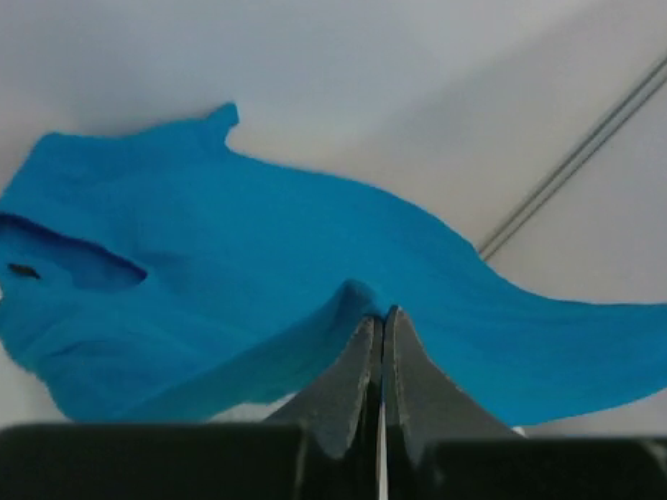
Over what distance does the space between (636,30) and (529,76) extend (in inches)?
6.82

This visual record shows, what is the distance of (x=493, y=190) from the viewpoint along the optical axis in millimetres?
977

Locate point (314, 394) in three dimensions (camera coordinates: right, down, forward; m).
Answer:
(-0.003, 0.023, 0.091)

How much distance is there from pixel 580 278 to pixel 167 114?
28.53 inches

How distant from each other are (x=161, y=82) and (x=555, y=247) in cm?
73.0

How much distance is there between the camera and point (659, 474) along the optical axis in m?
0.03

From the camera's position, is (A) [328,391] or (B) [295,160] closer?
(A) [328,391]

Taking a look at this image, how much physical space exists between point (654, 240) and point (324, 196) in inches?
21.27

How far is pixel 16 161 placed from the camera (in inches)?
25.01

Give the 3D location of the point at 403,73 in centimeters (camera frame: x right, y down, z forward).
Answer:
(8.8, -22.2, 70.6)

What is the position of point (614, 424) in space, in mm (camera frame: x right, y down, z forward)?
(467, 292, 892)

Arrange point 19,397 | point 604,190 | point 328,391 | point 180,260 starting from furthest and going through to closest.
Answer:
point 604,190
point 19,397
point 180,260
point 328,391

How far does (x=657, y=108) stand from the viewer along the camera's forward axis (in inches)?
34.11

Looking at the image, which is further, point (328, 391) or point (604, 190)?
point (604, 190)

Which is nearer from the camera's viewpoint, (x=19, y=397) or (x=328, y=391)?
(x=328, y=391)

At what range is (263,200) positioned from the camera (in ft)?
2.27

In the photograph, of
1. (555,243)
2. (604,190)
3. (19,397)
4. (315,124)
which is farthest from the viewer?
(555,243)

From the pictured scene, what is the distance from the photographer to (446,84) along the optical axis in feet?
2.43

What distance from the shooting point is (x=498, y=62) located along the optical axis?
74.0cm

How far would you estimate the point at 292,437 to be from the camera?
0.04 metres

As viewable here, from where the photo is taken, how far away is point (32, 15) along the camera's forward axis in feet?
1.71

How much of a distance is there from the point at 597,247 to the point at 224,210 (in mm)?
649

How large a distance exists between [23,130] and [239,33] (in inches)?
9.53
